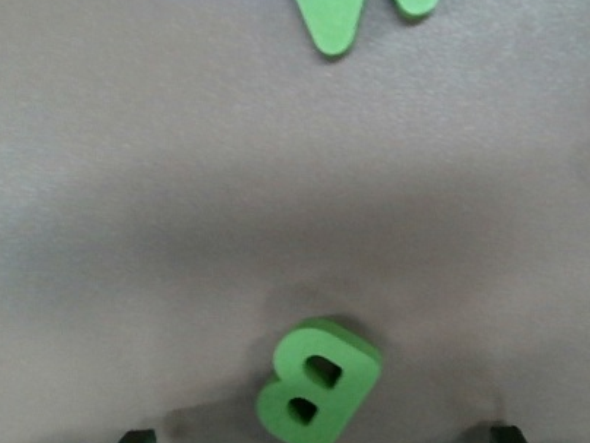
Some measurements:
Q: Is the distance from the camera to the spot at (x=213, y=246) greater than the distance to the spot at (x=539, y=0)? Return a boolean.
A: true
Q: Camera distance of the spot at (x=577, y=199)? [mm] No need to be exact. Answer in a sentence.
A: Seen from the camera, the spot at (x=577, y=199) lies at a depth of 128 mm.
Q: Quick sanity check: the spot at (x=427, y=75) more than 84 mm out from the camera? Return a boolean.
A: true
